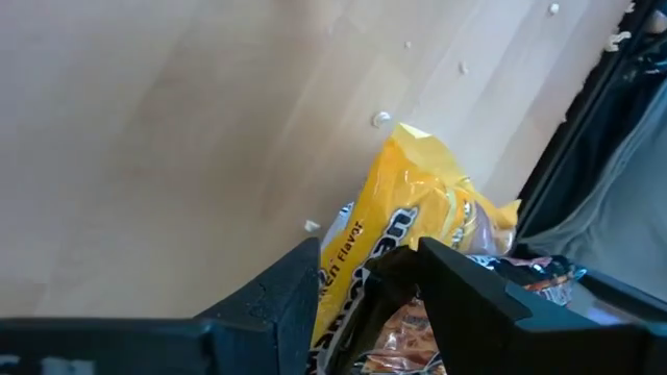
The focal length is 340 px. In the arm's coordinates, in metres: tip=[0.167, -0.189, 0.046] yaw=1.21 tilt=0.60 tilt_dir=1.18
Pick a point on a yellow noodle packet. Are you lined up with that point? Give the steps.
Yellow noodle packet: pixel (401, 225)
Going straight down, the gripper lands at: (367, 249)
Offset right in the picture ≈ 0.009 m
Offset up in the picture ≈ 0.009 m
Picture right, in the arm's axes = (cos(yaw), sin(yaw)) = (cos(1.21), sin(1.21)) = (0.353, 0.936)
Picture up, in the arm's axes = (-sin(yaw), cos(yaw)) = (-0.936, 0.353)
Move = offset right × picture right + offset up × picture up = 0.009 × (0.353, 0.936) + 0.009 × (-0.936, 0.353) = (-0.005, 0.012) m
Target = tip + move = (0.167, -0.189) + (-0.005, 0.012) = (0.162, -0.177) m
Distance to move = √((-0.005)² + 0.012²) = 0.013 m
Lined up (within 0.02 m)? 0.013 < 0.02, so yes
